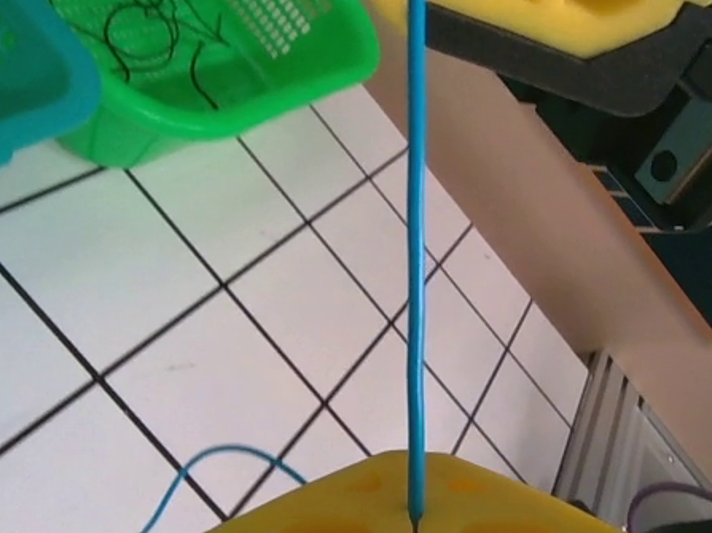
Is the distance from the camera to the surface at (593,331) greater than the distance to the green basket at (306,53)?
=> yes
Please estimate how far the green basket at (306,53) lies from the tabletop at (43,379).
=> about 311 millimeters
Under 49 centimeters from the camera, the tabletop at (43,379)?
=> yes
